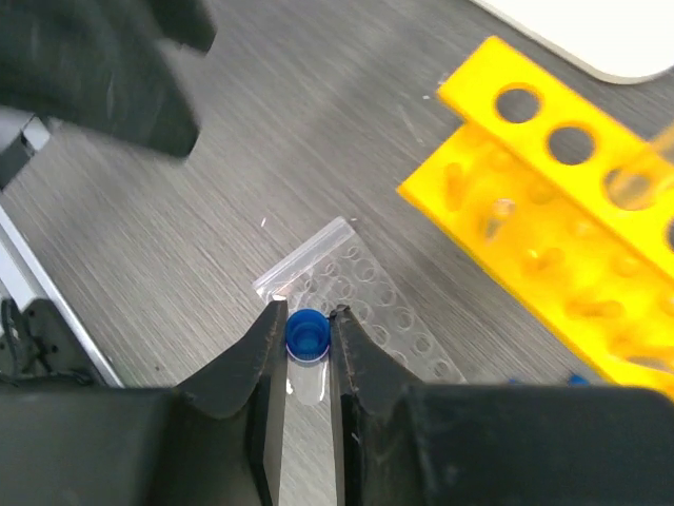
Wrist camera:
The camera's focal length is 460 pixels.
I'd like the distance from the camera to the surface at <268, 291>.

325mm

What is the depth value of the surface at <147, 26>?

99mm

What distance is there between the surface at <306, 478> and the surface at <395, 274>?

150mm

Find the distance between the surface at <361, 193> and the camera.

330mm

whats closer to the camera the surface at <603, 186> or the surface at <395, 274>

The surface at <603, 186>

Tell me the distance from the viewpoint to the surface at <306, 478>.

304mm

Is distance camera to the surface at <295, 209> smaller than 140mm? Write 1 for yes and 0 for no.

0

